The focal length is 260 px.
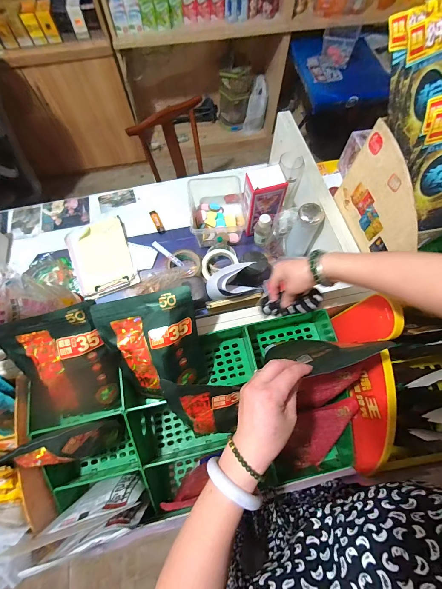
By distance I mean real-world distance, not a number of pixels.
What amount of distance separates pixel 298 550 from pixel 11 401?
0.470m

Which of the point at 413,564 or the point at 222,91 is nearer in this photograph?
the point at 413,564

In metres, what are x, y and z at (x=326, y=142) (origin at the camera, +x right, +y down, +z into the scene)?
(0.624, -0.898, 1.558)

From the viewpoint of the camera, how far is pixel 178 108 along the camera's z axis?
1.086m

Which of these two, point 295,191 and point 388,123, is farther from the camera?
point 295,191

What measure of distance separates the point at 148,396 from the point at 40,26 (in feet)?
5.305

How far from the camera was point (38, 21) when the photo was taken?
1.124 meters

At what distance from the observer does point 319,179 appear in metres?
0.658

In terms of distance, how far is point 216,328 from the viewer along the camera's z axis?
515 mm

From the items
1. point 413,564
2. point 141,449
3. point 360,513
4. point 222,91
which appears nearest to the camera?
point 413,564

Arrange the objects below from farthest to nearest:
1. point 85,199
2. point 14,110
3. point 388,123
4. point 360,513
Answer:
point 14,110, point 85,199, point 388,123, point 360,513

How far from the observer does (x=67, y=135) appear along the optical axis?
5.014ft

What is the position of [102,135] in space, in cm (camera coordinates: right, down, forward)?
(-71.9, -96.4, 159.7)

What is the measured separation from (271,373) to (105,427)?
1.177 feet

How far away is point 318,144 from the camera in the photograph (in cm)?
166.9

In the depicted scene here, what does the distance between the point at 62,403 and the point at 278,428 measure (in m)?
0.403

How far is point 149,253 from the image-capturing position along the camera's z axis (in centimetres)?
76.7

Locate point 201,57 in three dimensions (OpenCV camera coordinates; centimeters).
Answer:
(-11.4, -139.0, 154.5)

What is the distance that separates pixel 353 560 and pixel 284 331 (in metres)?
0.391

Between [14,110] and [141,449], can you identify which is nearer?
[141,449]

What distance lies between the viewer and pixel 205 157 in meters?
1.710

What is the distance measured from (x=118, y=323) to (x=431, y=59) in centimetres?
63.4

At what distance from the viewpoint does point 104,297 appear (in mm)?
721
